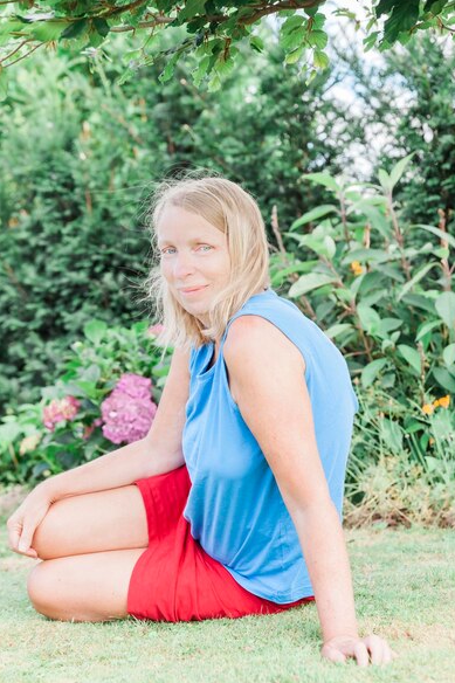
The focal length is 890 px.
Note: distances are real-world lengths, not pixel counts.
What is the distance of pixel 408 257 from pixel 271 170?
1.41 m

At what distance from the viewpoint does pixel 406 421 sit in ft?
13.1

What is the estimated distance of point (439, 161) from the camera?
460 cm

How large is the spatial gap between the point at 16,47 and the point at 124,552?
1.43 metres

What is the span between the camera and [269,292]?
2.49 meters

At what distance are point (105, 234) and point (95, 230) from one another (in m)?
0.08

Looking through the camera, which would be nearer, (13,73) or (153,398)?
(153,398)

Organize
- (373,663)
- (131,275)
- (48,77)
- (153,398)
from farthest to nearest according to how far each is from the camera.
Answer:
(48,77), (131,275), (153,398), (373,663)

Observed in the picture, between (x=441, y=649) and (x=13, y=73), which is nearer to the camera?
(x=441, y=649)

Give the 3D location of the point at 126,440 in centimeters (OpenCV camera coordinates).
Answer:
(-49, 48, 432)

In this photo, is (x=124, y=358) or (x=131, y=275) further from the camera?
(x=131, y=275)

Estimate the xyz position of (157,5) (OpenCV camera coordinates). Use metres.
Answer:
(-0.16, -0.77, 2.04)

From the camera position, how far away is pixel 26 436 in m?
5.20

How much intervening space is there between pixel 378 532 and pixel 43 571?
4.97 ft

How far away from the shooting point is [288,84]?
535 centimetres

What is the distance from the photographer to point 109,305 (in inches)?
240

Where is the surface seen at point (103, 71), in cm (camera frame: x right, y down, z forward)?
(-97, -211, 695)

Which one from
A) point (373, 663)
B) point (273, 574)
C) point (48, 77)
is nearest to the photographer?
point (373, 663)

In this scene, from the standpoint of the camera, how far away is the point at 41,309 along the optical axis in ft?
20.1

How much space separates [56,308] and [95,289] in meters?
0.33

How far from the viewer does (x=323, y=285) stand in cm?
436

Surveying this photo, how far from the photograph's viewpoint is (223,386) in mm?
2360

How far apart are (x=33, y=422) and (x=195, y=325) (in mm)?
2637
